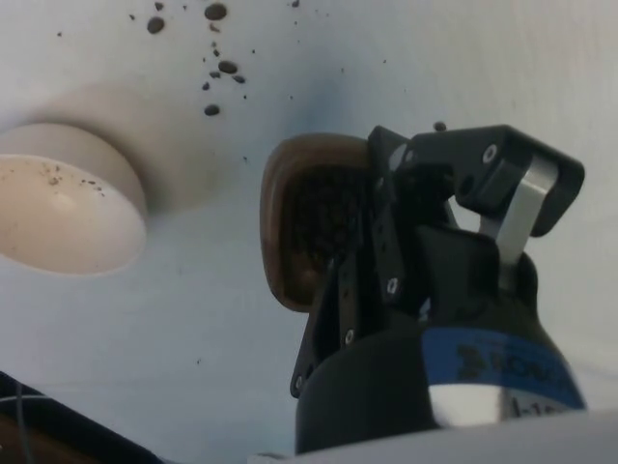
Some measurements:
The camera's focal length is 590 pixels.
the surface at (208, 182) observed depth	0.421 meters.
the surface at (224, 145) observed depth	0.392 meters.
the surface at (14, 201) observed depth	0.408 meters.
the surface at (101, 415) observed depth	0.776 meters.
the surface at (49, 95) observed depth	0.363 meters.
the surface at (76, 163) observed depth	0.333 meters.
